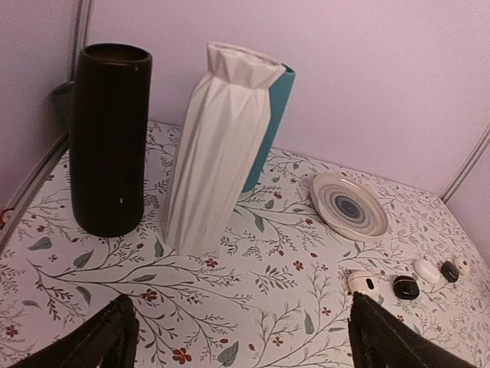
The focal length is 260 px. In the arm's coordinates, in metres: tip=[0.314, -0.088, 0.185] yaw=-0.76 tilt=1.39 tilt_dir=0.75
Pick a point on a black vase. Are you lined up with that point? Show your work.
Black vase: pixel (111, 93)
Where the gripper would land if lowered vertically: below the picture
Offset right in the picture ≈ -0.119 m
Offset up in the picture ≈ 0.152 m
Picture right, in the arm's axes = (cos(yaw), sin(yaw)) = (cos(-0.76), sin(-0.76)) = (0.725, -0.689)
Picture up, in the arm's axes = (-sin(yaw), cos(yaw)) = (0.689, 0.725)
Move = offset right × picture right + offset up × picture up = -0.119 × (0.725, -0.689) + 0.152 × (0.689, 0.725) = (0.018, 0.192) m
Goal = tip + move = (0.314, -0.088) + (0.018, 0.192) = (0.332, 0.104) m
Length of the move = √(0.018² + 0.192²) = 0.193 m
Lined up (within 0.02 m)? 0.193 ≥ 0.02, so no
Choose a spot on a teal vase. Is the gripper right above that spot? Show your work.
Teal vase: pixel (279, 91)
Where the gripper would land if lowered vertically: below the picture
Offset right in the picture ≈ 0.048 m
Offset up in the picture ≈ 0.299 m
Picture right, in the arm's axes = (cos(yaw), sin(yaw)) = (cos(-0.76), sin(-0.76)) = (0.725, -0.689)
Picture up, in the arm's axes = (-sin(yaw), cos(yaw)) = (0.689, 0.725)
Move = offset right × picture right + offset up × picture up = 0.048 × (0.725, -0.689) + 0.299 × (0.689, 0.725) = (0.241, 0.184) m
Goal = tip + move = (0.314, -0.088) + (0.241, 0.184) = (0.555, 0.096) m
Length of the move = √(0.241² + 0.184²) = 0.303 m
Lined up (within 0.02 m)? 0.303 ≥ 0.02, so no
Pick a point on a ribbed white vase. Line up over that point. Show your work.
Ribbed white vase: pixel (228, 110)
Where the gripper would land if lowered vertically: below the picture
Offset right in the picture ≈ -0.018 m
Offset up in the picture ≈ 0.151 m
Picture right, in the arm's axes = (cos(yaw), sin(yaw)) = (cos(-0.76), sin(-0.76)) = (0.725, -0.689)
Picture up, in the arm's axes = (-sin(yaw), cos(yaw)) = (0.689, 0.725)
Move = offset right × picture right + offset up × picture up = -0.018 × (0.725, -0.689) + 0.151 × (0.689, 0.725) = (0.091, 0.122) m
Goal = tip + move = (0.314, -0.088) + (0.091, 0.122) = (0.405, 0.034) m
Length of the move = √(0.091² + 0.122²) = 0.152 m
Already lined up (within 0.02 m)? 0.152 ≥ 0.02, so no
